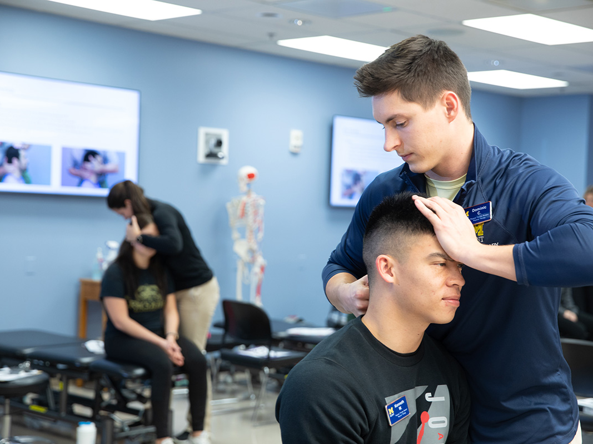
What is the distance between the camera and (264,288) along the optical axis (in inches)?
267

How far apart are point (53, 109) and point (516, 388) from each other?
15.4 ft

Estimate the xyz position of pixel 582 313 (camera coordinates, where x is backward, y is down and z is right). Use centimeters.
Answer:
(-605, 76, 239)

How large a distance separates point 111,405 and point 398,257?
9.95 feet

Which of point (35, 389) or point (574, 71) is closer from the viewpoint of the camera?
point (35, 389)

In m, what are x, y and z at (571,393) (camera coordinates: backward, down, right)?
(-1.48, 0.35, 0.56)

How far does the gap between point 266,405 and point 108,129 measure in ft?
8.02

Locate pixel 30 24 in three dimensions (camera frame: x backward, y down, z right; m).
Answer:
(-5.32, -1.44, -1.93)

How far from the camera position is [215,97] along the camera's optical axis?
640 centimetres

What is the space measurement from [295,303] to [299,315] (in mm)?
123

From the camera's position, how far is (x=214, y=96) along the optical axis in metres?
6.40

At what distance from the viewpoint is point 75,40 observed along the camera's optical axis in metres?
5.55

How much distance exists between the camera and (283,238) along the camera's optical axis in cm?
691

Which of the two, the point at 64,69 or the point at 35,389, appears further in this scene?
the point at 64,69

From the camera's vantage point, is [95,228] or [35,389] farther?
[95,228]

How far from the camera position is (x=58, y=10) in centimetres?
532

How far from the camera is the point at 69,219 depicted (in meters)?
5.58

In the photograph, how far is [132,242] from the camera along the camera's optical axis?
4.05m

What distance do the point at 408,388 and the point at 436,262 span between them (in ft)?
0.89

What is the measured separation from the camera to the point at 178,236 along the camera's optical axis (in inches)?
164

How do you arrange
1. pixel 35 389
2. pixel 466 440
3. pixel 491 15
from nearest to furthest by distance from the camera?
pixel 466 440
pixel 35 389
pixel 491 15

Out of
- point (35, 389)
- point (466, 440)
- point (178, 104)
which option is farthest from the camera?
point (178, 104)

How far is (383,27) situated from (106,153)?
2.35 meters
